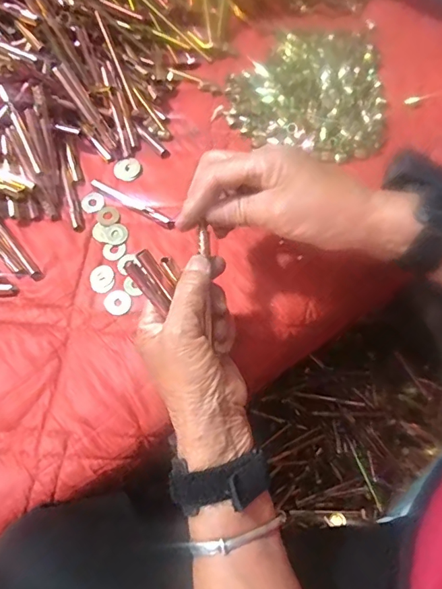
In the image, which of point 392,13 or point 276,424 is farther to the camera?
point 276,424

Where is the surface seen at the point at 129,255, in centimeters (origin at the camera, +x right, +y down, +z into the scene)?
(-8.6, -3.7, 43.2)

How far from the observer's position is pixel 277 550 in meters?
0.302

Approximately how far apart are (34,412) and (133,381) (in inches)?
3.37

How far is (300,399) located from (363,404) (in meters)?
0.092

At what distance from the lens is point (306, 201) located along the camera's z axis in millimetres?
303

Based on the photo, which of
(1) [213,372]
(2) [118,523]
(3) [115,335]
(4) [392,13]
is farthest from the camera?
(4) [392,13]

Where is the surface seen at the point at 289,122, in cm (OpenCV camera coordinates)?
(6.8, -16.9, 45.6)

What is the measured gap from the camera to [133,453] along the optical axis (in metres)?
0.378

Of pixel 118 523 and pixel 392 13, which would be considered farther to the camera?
pixel 392 13

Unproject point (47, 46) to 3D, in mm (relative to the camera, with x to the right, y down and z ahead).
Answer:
(-167, -238, 444)

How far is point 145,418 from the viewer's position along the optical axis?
0.376 m

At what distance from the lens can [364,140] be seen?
44.4 centimetres

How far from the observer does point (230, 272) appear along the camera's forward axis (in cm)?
41.7

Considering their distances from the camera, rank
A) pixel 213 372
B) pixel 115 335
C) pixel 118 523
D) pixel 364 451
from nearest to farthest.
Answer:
pixel 213 372, pixel 118 523, pixel 115 335, pixel 364 451

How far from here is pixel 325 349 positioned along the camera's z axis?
0.723 meters

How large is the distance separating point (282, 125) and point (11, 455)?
15.14 inches

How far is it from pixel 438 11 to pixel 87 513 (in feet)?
1.940

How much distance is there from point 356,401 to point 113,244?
0.437 meters

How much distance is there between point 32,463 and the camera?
1.192 ft

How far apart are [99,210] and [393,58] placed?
1.160 feet

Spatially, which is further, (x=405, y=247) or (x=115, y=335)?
(x=115, y=335)

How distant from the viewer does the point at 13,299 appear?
417 millimetres
